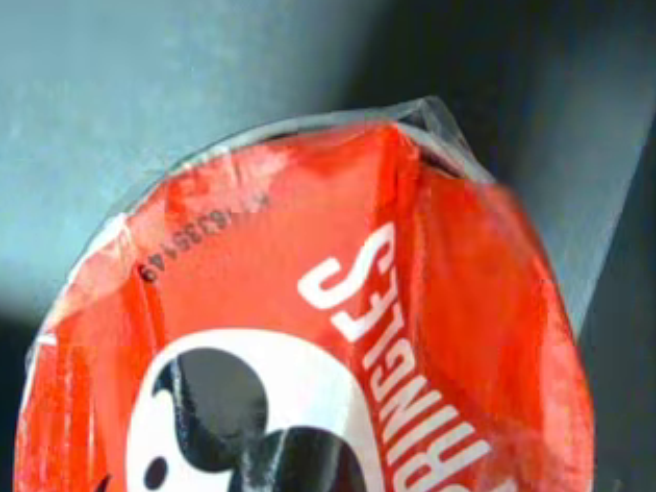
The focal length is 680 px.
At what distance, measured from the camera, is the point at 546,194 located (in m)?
0.150

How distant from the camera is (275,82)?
0.151m

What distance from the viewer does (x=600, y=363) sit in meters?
0.142

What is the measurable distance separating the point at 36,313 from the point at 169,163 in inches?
2.72

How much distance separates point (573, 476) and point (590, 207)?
0.094 meters

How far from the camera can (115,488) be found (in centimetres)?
6.7

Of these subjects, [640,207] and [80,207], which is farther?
[80,207]

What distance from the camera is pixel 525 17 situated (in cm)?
13.6

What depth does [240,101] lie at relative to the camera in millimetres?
155

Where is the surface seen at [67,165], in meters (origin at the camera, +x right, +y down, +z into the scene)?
(-0.067, -0.021, 0.171)

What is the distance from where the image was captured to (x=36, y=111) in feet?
0.546

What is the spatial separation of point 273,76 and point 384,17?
0.027 metres

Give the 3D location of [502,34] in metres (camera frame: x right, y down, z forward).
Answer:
(0.035, -0.042, 0.138)

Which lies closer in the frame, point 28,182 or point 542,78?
point 542,78

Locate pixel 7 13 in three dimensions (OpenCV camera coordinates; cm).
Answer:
(-7.6, -5.5, 15.7)

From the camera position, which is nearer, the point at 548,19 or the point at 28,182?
the point at 548,19

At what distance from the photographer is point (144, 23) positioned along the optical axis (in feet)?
0.496

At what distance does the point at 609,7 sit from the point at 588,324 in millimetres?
68

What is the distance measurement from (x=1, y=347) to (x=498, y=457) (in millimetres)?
181

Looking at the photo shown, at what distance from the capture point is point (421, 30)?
141 mm
